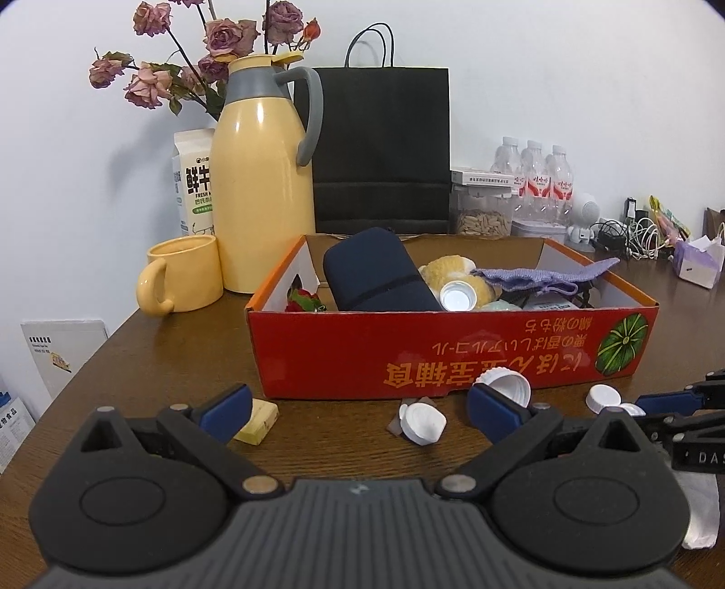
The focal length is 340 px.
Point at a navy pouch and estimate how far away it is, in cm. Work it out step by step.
Pixel: (381, 277)
Opposite edges: (323, 269), (417, 269)
Size in pixels = 417 - 323 = 94 px
True size ≈ 8.0 cm
Depth = focal length · true size / size in pixels = 340 · 8.0 / 94 = 28.9 cm
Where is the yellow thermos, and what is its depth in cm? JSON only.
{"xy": [263, 181], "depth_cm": 37.3}
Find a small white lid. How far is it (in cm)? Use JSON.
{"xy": [424, 424], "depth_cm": 19.8}
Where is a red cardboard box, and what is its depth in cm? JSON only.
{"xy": [453, 345], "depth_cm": 21.1}
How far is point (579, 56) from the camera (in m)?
0.51
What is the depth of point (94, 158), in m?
0.54
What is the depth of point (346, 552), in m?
0.04
